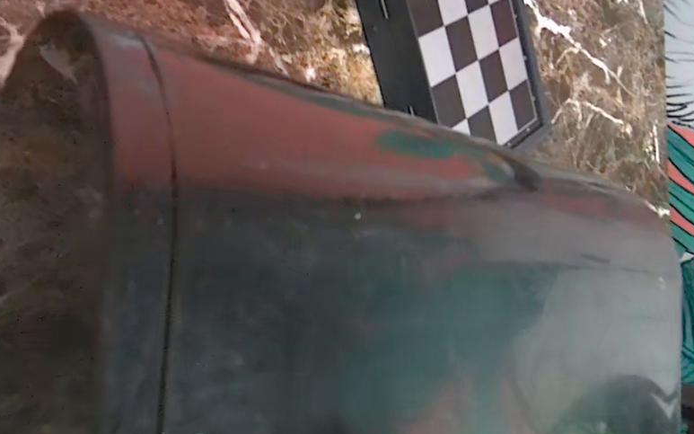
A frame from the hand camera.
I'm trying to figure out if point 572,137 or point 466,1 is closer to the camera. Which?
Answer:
Point 466,1.
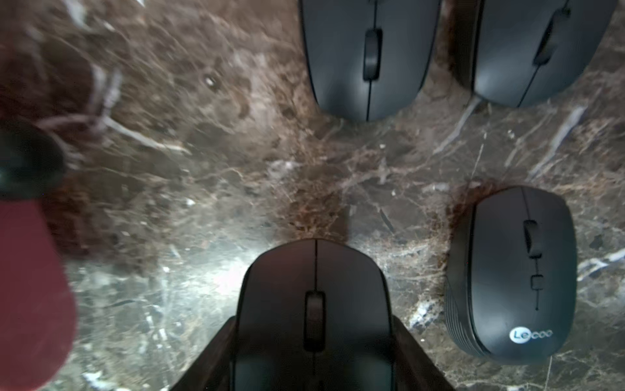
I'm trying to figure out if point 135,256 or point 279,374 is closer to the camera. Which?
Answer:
Point 279,374.
